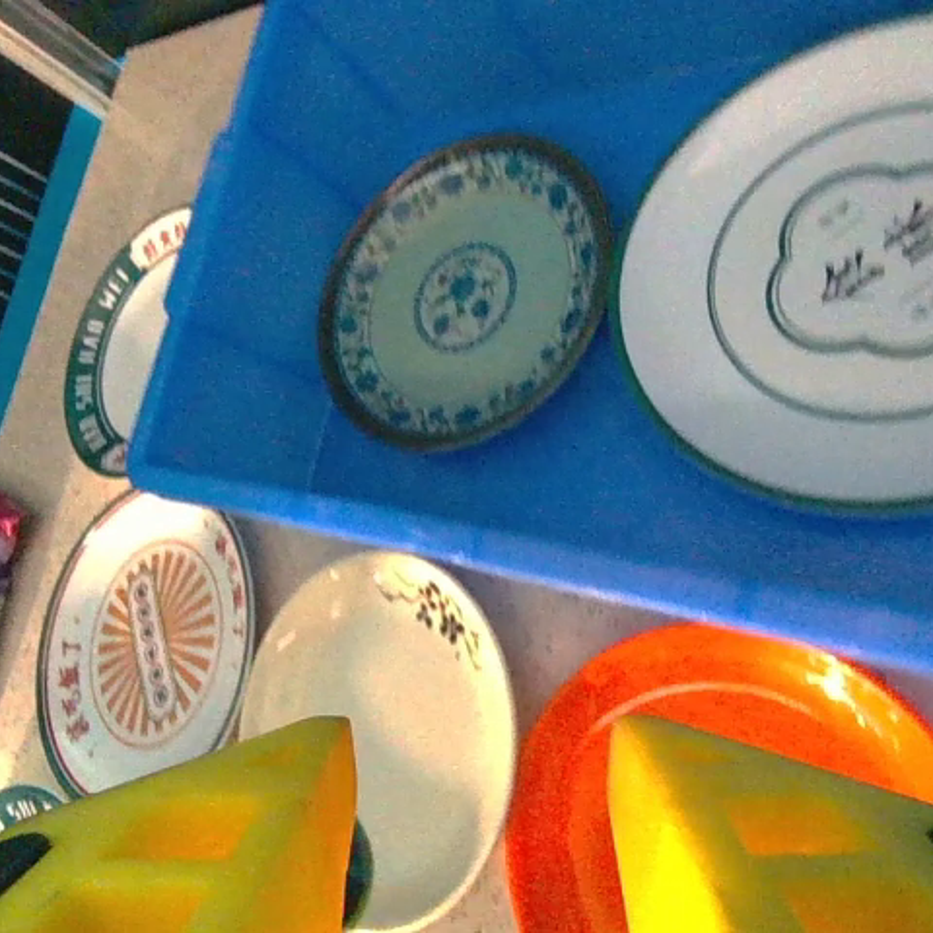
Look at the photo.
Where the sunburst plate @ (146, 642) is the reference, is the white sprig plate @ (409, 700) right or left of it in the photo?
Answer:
Right.
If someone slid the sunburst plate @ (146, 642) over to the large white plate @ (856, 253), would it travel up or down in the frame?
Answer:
Up.
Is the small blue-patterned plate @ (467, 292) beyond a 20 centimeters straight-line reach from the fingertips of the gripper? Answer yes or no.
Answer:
Yes.
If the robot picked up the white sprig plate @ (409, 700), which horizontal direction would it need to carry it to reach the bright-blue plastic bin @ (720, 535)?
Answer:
Right.
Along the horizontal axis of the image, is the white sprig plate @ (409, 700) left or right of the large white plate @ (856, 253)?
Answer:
Left.
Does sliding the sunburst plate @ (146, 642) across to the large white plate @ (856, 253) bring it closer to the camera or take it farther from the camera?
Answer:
Closer.
